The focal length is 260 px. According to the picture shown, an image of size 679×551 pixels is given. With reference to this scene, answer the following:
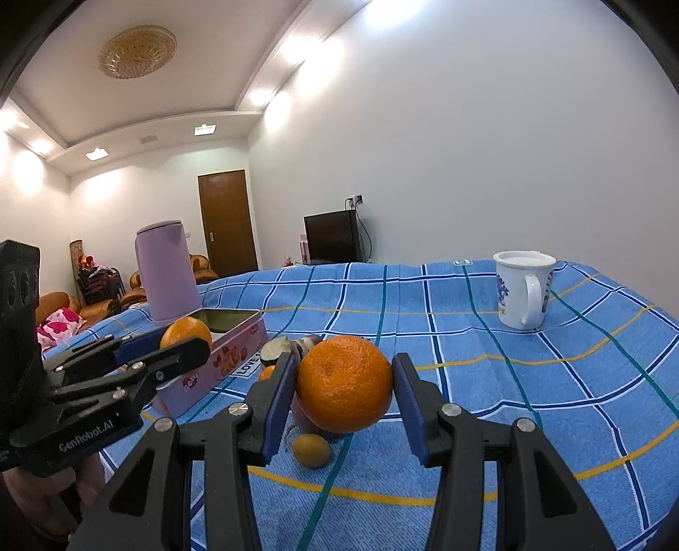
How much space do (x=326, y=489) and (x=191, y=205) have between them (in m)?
4.71

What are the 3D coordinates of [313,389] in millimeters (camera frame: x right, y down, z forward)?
(-13, 41, 105)

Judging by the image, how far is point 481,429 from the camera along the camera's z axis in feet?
0.21

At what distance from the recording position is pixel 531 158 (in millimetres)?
861

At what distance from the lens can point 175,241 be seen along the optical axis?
486mm

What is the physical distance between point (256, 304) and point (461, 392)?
0.43 m

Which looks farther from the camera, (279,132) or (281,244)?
(281,244)

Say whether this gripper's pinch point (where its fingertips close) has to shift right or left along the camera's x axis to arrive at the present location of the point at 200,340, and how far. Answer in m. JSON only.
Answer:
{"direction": "left", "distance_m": 0.087}

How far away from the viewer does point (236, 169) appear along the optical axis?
406.2 centimetres

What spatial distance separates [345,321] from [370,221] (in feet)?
5.41

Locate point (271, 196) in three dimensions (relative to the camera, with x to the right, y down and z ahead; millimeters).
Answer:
(-1026, -1365, 3469)

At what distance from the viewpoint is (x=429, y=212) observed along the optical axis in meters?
1.48

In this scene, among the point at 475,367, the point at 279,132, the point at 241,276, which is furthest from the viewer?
the point at 279,132

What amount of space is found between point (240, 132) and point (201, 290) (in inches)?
173.73

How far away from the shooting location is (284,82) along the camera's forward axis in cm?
247.9

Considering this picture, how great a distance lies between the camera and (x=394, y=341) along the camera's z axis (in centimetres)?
33.2

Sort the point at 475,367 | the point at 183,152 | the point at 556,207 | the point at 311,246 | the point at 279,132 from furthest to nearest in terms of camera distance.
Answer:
1. the point at 183,152
2. the point at 279,132
3. the point at 311,246
4. the point at 556,207
5. the point at 475,367

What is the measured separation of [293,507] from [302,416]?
71mm

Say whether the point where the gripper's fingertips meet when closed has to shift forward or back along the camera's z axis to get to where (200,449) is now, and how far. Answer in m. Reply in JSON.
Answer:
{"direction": "back", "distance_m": 0.068}

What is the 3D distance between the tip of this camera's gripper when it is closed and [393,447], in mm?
94

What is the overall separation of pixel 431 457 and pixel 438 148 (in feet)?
5.21

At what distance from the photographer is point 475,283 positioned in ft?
1.36

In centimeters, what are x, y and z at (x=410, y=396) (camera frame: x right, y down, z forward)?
(2.4, 3.8, 8.7)

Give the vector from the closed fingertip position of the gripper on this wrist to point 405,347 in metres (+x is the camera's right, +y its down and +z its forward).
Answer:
(0.077, 0.032, 0.183)

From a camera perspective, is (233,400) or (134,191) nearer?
(233,400)

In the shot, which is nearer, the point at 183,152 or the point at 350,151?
the point at 350,151

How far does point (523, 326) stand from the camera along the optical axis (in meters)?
0.30
